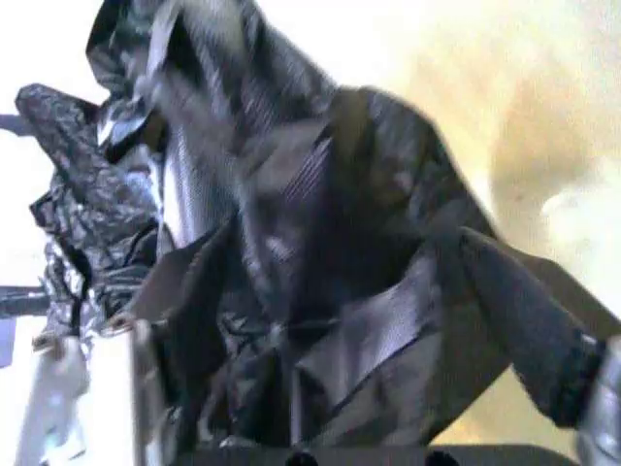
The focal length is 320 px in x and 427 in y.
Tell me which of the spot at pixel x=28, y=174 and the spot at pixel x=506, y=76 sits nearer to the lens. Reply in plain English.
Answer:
The nearer one is the spot at pixel x=506, y=76.
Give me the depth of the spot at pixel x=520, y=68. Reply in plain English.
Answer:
The camera is 30.1 cm from the spot at pixel x=520, y=68.
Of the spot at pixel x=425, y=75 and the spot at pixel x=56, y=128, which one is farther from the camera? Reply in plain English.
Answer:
The spot at pixel x=56, y=128 is further away.
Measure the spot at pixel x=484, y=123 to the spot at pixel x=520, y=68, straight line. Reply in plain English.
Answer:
Estimated: 4.7 cm.
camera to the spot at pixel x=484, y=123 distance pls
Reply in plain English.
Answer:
About 32.2 cm from the camera.
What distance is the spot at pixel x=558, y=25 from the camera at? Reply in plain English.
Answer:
I'd say 28.0 cm.
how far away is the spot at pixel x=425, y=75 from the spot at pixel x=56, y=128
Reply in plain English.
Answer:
Estimated: 74.3 cm.
